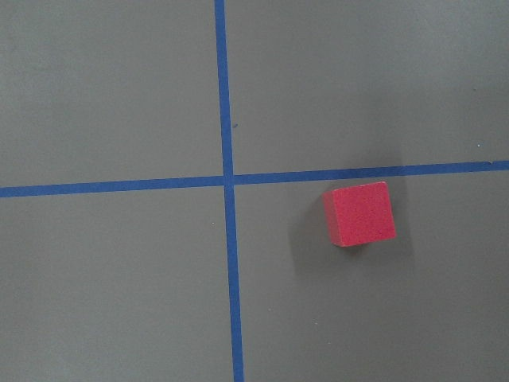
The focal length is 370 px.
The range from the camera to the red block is 0.325 m.
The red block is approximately 0.059 m in width.
